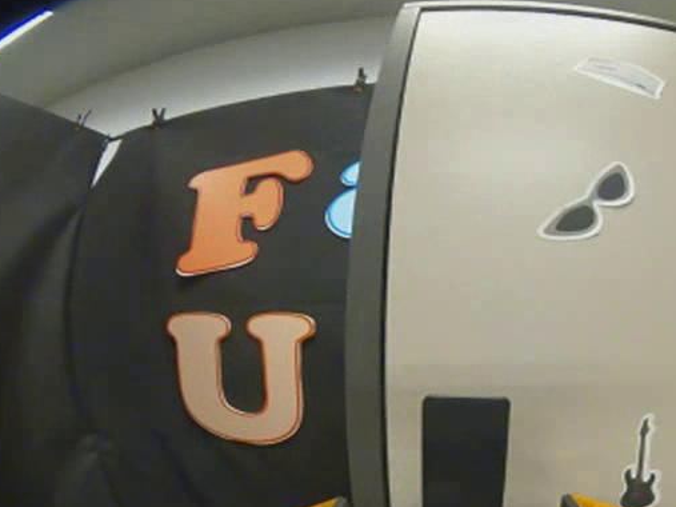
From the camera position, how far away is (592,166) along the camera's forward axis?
6.99 inches

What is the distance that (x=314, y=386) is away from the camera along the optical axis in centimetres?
74.3

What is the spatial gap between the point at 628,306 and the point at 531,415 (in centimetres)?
7.1

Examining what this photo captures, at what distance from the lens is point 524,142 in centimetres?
19.4

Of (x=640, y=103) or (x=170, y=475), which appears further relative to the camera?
(x=170, y=475)

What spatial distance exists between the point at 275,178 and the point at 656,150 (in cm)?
78.8

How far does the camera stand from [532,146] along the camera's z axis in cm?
19.1

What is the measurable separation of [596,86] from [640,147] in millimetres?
52

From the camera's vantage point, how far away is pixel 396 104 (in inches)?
8.86

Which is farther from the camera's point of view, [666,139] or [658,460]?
[666,139]

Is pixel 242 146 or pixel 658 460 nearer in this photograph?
pixel 658 460

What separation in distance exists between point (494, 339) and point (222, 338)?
0.723m

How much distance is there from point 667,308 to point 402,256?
0.126 m

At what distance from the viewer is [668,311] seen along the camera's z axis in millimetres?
144

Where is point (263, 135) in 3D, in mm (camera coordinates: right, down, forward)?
(-183, -311, 944)

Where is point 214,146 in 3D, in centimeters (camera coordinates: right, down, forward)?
(-30.6, -29.8, 96.7)

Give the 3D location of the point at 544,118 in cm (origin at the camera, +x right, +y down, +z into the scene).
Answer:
(10.0, -8.6, 19.5)

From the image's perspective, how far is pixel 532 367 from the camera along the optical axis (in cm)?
15.8

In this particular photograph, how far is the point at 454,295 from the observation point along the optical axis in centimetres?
18.0

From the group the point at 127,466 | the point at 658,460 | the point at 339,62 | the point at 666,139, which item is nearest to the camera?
the point at 658,460

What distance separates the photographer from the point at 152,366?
0.830 metres

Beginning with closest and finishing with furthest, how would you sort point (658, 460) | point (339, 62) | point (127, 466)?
point (658, 460) → point (127, 466) → point (339, 62)

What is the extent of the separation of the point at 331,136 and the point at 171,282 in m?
0.480
